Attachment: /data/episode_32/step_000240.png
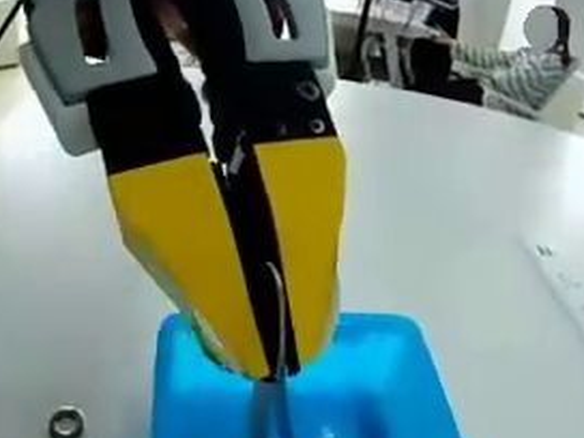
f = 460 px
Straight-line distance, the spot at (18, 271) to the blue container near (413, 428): 0.270 metres.
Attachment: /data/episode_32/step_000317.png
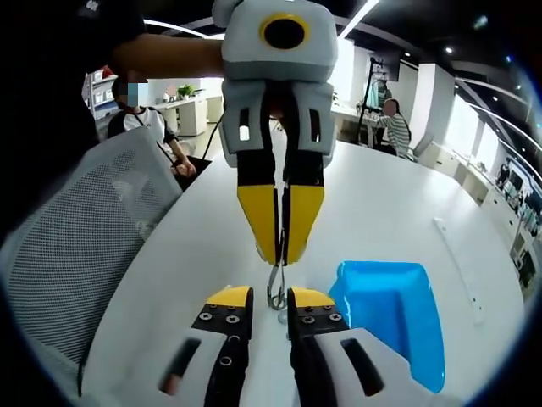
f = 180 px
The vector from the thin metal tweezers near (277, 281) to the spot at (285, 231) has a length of 0.120 metres.
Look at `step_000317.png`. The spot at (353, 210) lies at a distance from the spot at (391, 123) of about 2.010 metres.
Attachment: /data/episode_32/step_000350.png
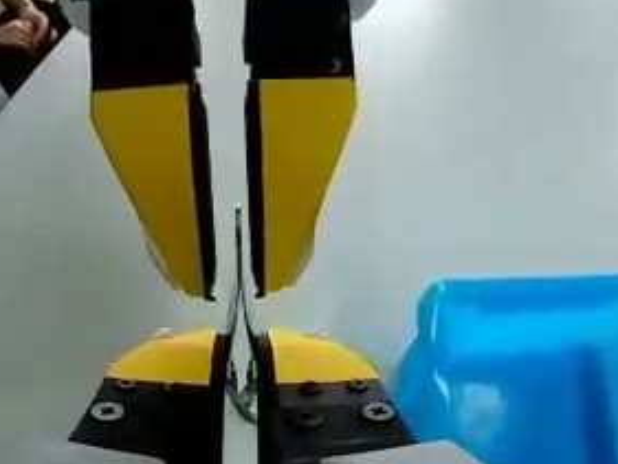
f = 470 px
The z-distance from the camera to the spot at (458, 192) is 0.263 metres.
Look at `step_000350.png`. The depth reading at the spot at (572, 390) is 0.187 metres.
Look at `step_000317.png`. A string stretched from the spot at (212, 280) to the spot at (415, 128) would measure 4.543 metres.
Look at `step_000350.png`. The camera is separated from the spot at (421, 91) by 0.324 metres.
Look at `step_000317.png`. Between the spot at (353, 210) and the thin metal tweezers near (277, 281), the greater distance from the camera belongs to the spot at (353, 210).
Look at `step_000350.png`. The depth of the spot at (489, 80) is 0.344 metres.
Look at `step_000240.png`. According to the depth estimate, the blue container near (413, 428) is 0.187 metres from the camera.
